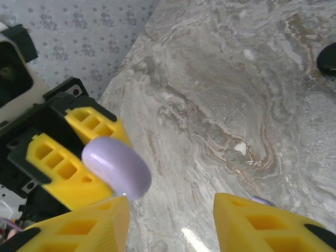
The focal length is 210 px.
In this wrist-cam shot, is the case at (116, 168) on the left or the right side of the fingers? Left.
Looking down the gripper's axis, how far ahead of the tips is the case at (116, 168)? 26 mm.
